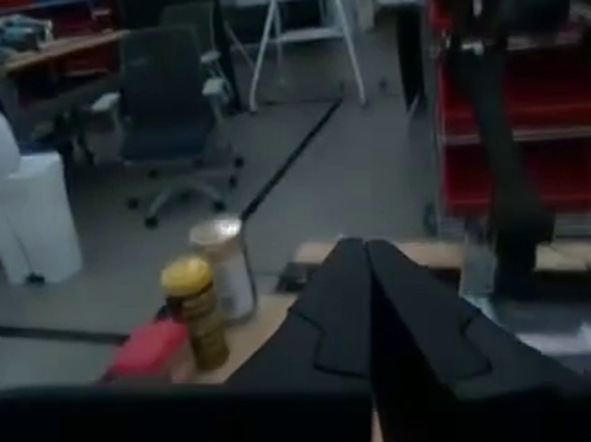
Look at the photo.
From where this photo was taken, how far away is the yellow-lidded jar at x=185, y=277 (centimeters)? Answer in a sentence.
From the lens, the yellow-lidded jar at x=185, y=277 is about 54 centimeters away.

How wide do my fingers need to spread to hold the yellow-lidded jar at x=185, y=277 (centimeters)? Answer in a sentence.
For the yellow-lidded jar at x=185, y=277, the width is 4 centimeters.

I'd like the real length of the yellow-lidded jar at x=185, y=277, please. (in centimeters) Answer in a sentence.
The longest measurement of the yellow-lidded jar at x=185, y=277 is around 11 centimeters.

